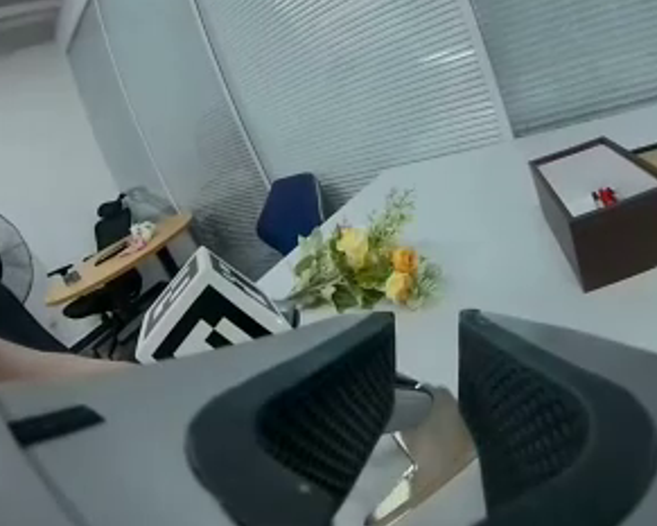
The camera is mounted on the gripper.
Q1. Does the point at (184, 145) or the plate @ (430, 457) sit farther from the camera?
A1. Farther: the point at (184, 145)

Q2. Can you tell how far the point at (511, 229) is from the camera?
A2. Looks like 0.492 m.

Q3. Could you work out the distance between the plate @ (430, 457) and the point at (238, 154)?
A3. About 1.582 m.

Q4. Okay, the point at (640, 183) versus the point at (247, 197): which one's closer to the camera?
A4. The point at (640, 183), by the look of it.

Q5. How much distance separates the camera from the point at (542, 238)?
A5. Depth: 0.431 m.

Q6. Range to the point at (238, 154)?
A6. 1.608 m, roughly.

Q7. I want to know how far the point at (637, 53) is from the camera.
A7. 0.485 m.

